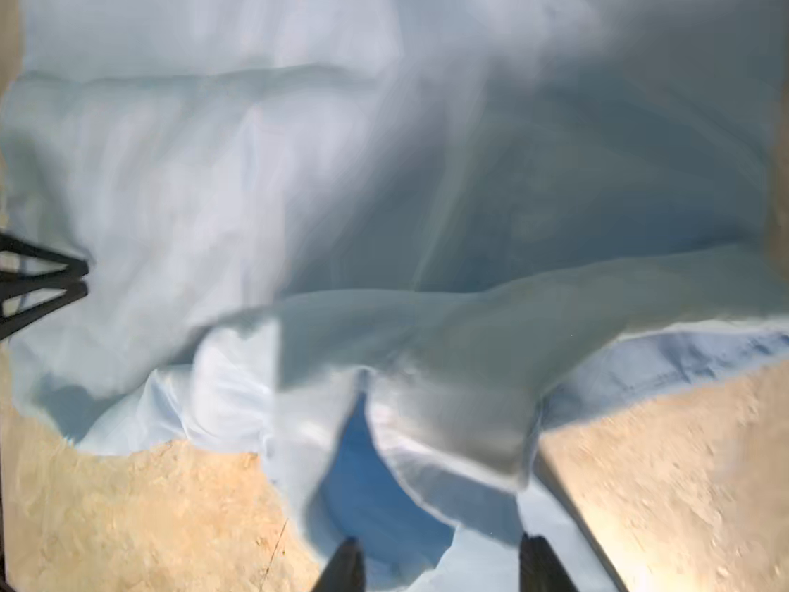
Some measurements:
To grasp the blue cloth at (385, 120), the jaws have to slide left.
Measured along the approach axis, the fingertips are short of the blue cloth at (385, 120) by 22.4cm.
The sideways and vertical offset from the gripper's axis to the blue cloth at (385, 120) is 2.7cm to the left and 4.7cm up.
